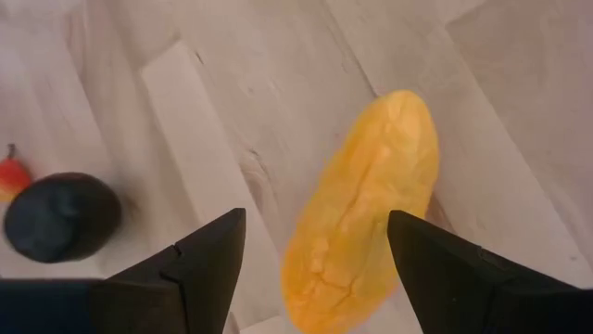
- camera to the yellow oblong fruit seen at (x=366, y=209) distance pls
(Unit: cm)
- 11.9 cm
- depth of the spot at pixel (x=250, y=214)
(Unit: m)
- 0.187 m
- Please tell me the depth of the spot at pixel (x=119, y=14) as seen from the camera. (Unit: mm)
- 220 mm
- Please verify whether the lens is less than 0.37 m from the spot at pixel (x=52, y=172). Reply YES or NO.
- YES
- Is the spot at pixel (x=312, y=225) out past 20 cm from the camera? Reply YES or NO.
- NO
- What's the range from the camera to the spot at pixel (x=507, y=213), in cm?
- 14.7 cm
